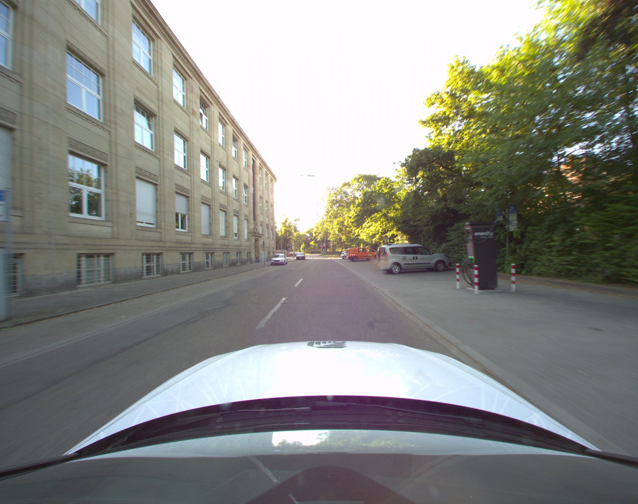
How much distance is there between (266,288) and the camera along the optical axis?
34.6 feet

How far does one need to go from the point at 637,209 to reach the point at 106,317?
14550mm

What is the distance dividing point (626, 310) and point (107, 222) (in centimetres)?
1792

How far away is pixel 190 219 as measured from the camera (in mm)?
18067

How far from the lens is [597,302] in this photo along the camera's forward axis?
583 centimetres

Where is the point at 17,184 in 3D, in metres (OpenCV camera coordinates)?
(-10.41, -2.20, 8.11)

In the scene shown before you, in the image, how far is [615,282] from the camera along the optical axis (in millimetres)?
7395

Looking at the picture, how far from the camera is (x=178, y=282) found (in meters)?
12.6

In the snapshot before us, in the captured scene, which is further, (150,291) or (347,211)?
(347,211)

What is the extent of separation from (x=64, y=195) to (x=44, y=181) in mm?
745

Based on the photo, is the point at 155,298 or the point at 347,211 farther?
the point at 347,211

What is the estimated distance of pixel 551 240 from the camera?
9.55 metres

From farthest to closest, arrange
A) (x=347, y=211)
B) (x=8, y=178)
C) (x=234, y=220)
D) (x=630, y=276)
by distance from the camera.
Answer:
(x=347, y=211) → (x=234, y=220) → (x=8, y=178) → (x=630, y=276)

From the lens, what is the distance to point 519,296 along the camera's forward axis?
688cm

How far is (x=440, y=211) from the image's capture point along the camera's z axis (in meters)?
18.2

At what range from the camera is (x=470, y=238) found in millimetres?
8302

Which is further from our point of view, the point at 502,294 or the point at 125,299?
the point at 125,299

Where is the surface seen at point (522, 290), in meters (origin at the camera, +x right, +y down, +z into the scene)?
(6.40, 1.27, 7.68)

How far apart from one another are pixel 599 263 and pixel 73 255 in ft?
62.8

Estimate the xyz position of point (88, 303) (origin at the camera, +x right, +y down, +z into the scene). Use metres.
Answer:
(-7.31, 1.62, 7.42)

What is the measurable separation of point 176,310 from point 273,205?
39.5 meters

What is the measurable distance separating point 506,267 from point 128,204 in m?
19.2

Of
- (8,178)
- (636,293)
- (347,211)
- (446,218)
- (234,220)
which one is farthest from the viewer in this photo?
(347,211)
